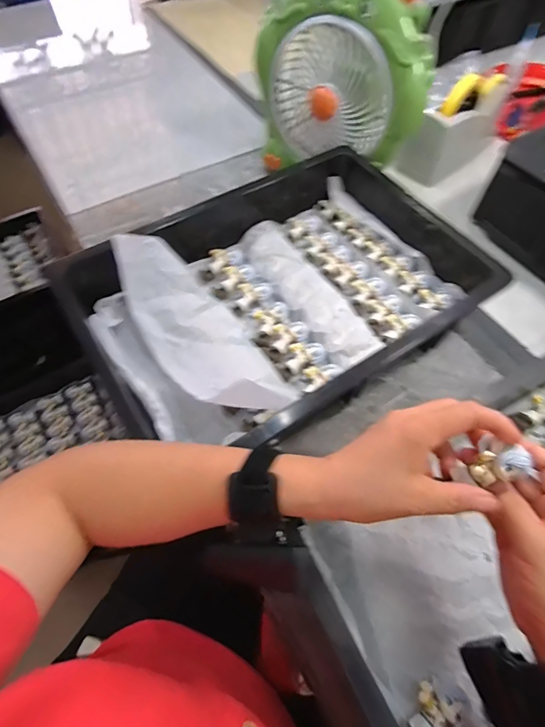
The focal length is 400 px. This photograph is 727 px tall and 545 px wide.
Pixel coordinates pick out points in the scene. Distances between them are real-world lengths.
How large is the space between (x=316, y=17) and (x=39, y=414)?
35.21 inches

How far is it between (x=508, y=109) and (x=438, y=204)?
0.887ft

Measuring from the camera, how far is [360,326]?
1.573ft

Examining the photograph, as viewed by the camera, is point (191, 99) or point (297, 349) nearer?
point (297, 349)

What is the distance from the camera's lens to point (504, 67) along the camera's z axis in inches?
29.03

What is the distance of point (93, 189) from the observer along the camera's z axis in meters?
0.616

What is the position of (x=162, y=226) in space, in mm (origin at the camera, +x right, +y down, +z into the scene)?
(-131, -164, 476)

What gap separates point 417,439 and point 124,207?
0.580 m

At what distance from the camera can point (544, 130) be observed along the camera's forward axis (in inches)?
20.65

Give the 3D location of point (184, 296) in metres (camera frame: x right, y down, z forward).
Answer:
(-0.102, -0.078, 0.463)

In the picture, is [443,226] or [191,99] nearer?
[443,226]

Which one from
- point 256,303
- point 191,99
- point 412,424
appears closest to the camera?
point 412,424

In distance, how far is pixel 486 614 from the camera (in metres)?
0.358

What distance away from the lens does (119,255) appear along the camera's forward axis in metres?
0.442

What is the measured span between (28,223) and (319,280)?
1188 millimetres

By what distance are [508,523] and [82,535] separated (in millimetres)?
290

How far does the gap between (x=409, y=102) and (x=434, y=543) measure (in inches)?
19.63

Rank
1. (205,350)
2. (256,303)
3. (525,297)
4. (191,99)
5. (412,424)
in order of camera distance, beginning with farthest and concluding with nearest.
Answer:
(191,99) → (525,297) → (256,303) → (205,350) → (412,424)

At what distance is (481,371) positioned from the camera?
0.486 metres

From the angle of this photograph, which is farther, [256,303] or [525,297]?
[525,297]

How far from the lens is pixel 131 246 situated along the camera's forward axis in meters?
0.445

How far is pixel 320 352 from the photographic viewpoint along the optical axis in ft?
1.513

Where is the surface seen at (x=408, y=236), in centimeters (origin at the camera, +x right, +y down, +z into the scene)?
(19.7, -18.5, 57.8)
